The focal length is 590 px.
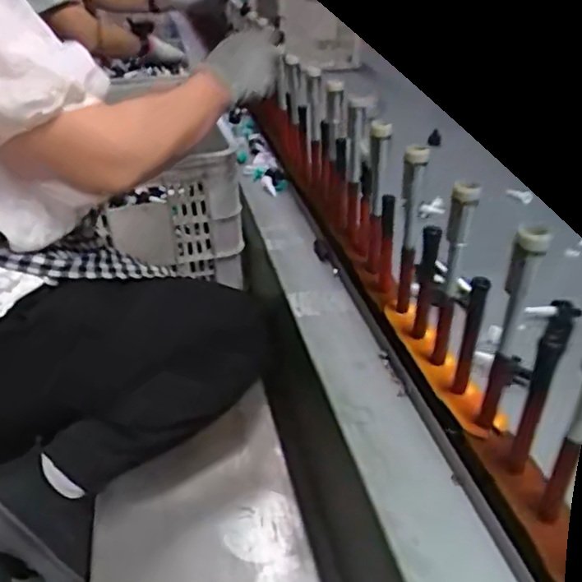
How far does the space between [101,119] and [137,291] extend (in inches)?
10.25

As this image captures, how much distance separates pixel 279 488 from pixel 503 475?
0.335 metres

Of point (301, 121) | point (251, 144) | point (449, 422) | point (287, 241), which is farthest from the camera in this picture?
point (251, 144)

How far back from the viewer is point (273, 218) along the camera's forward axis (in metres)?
1.066

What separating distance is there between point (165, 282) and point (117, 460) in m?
0.248

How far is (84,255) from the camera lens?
73.1cm

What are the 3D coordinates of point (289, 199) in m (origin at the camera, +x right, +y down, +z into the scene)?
(-0.002, -0.170, 1.092)

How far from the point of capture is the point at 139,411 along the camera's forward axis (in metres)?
0.768

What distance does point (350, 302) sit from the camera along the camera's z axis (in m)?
0.822

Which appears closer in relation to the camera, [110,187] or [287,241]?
[110,187]

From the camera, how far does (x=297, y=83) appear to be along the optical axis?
123.3 cm

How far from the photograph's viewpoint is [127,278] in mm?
782

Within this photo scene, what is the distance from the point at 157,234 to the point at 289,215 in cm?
23.9

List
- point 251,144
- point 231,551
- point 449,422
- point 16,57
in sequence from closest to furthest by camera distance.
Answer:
point 16,57 → point 449,422 → point 231,551 → point 251,144

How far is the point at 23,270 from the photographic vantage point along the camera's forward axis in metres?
0.673

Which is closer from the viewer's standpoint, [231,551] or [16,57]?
[16,57]

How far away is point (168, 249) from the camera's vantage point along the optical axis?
3.523 ft

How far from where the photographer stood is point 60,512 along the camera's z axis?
72.6 centimetres

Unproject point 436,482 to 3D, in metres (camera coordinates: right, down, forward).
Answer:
(0.139, 0.183, 0.562)

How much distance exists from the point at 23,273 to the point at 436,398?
0.486 metres

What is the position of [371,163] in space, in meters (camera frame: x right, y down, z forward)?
(0.112, -0.176, 0.817)

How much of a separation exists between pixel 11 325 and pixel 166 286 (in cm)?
22.3

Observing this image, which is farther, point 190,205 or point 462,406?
point 190,205
